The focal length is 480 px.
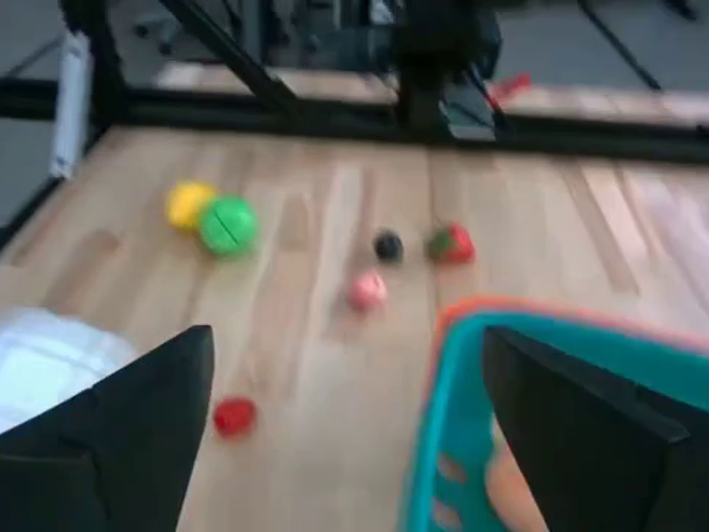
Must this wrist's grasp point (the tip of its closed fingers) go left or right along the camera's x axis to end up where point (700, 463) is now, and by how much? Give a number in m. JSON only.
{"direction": "right", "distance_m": 0.040}

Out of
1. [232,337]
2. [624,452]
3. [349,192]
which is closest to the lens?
[624,452]

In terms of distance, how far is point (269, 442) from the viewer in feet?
0.95

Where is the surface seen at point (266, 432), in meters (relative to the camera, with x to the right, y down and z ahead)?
(-0.055, 0.103, 0.295)

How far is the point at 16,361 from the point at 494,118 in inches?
19.75

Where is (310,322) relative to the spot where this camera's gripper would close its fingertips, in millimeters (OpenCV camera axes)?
(-32, 24, 248)

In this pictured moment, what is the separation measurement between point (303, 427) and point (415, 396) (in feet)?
0.25

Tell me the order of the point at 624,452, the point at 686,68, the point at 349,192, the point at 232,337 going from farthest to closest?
the point at 686,68
the point at 349,192
the point at 232,337
the point at 624,452

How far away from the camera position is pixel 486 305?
0.38 metres

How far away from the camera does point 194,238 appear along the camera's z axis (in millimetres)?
409

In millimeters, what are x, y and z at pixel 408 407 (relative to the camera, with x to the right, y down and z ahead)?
(34, 90, 313)

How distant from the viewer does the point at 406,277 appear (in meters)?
0.40

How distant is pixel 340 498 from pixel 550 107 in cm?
52.4

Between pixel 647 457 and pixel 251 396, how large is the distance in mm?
274

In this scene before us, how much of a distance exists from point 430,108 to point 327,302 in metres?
0.26

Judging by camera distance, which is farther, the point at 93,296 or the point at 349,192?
the point at 349,192

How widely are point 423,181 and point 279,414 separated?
0.28 meters

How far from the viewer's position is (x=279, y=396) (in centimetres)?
31.3

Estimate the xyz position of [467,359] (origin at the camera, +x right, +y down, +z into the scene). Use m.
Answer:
(0.058, 0.049, 0.256)

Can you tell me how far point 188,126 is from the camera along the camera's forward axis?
52.8cm

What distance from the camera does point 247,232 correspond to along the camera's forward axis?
38.9 centimetres

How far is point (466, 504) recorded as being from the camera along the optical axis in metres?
0.27

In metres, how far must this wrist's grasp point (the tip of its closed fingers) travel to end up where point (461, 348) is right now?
0.15

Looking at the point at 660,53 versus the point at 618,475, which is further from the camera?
the point at 660,53

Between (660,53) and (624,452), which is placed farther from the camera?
(660,53)

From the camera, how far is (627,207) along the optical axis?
48.7 centimetres

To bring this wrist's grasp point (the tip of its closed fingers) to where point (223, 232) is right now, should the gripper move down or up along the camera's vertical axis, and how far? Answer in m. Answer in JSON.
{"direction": "up", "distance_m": 0.045}
